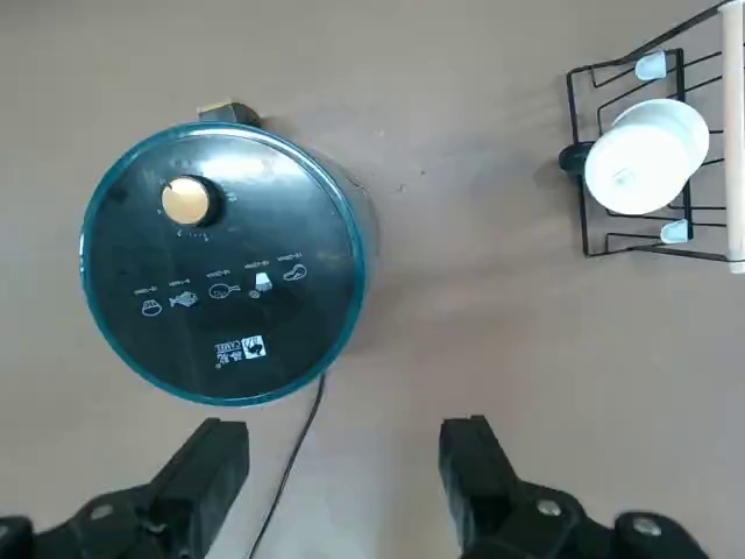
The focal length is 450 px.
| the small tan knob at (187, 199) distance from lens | 297 millimetres |
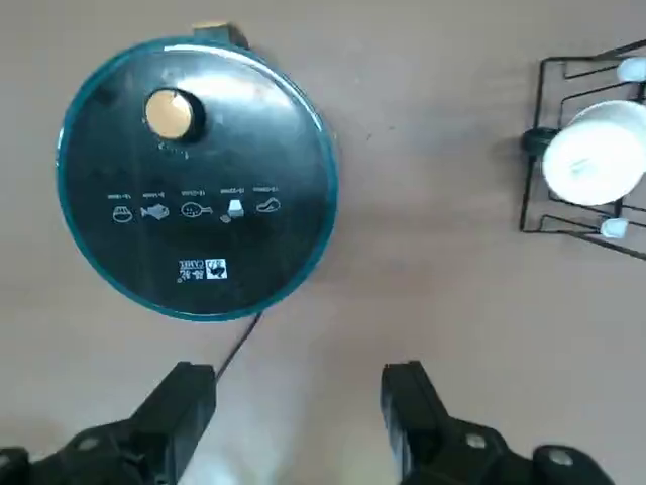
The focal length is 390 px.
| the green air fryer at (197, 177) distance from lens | 283 millimetres |
